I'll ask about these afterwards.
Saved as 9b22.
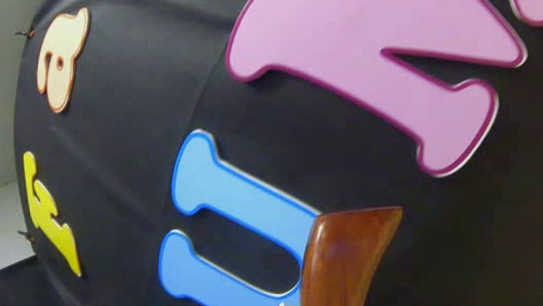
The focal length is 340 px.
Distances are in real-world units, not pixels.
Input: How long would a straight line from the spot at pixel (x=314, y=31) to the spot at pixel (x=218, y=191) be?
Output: approx. 9.9 in
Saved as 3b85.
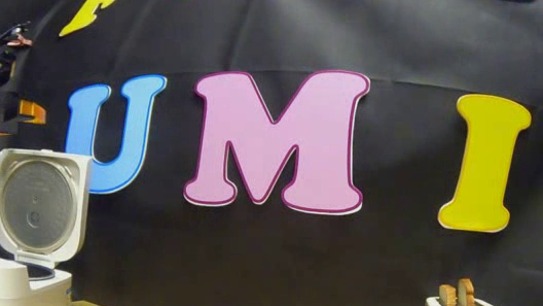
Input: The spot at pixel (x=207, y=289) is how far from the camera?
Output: approx. 26.0 in
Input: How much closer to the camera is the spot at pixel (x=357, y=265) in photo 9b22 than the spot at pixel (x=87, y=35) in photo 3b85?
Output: 30.8 in
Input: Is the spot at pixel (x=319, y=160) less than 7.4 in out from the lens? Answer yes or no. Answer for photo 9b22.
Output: no
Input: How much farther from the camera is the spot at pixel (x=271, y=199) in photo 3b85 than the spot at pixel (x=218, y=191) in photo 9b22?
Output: 8.1 in
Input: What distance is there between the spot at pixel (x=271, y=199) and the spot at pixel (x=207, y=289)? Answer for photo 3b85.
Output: approx. 10.8 in
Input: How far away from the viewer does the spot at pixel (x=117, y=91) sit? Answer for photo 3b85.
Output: approx. 30.2 in
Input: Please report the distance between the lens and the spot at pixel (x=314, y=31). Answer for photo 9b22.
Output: approx. 13.3 in
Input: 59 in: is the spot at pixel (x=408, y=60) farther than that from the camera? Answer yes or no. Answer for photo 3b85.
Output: no
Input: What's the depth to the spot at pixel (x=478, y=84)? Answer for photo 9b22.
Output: approx. 11.3 in
